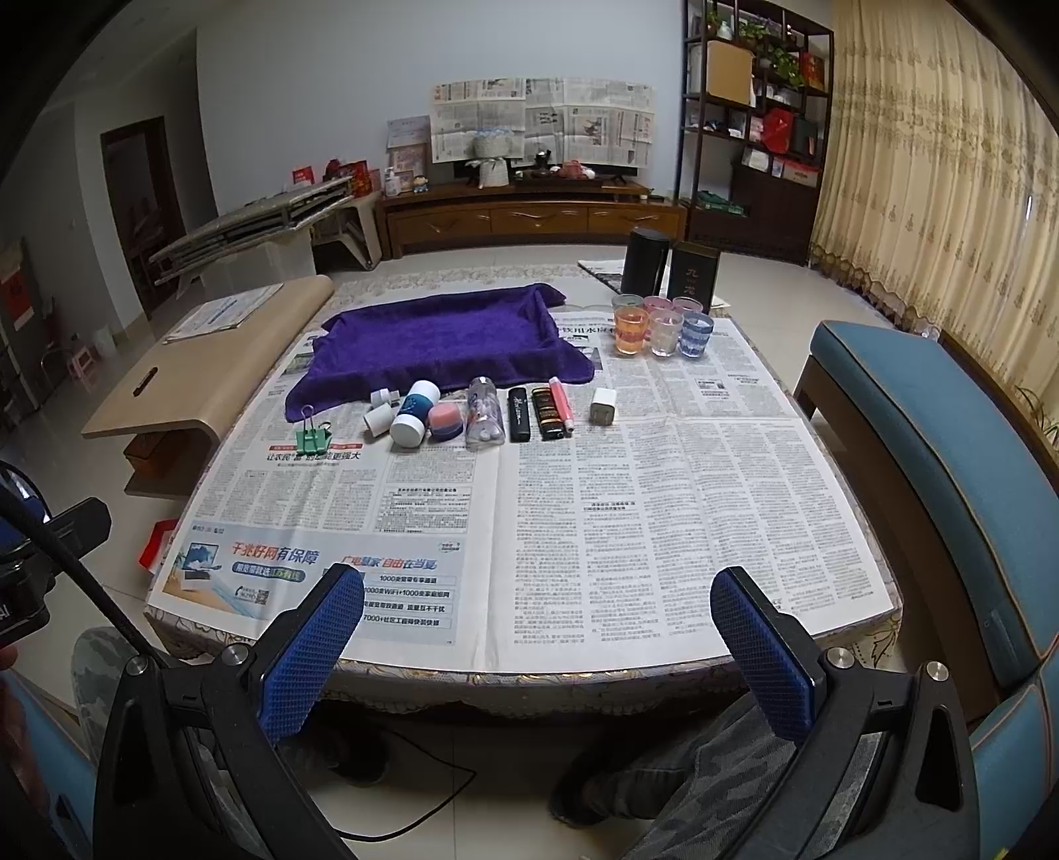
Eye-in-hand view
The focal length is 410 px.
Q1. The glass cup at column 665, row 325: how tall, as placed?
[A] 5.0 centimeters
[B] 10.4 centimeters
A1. A

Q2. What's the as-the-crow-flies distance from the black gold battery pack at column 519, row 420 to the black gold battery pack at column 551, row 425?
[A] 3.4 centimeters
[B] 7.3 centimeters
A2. A

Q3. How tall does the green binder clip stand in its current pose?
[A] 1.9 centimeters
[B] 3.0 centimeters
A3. A

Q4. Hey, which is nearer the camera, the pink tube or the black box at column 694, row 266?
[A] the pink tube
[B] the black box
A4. A

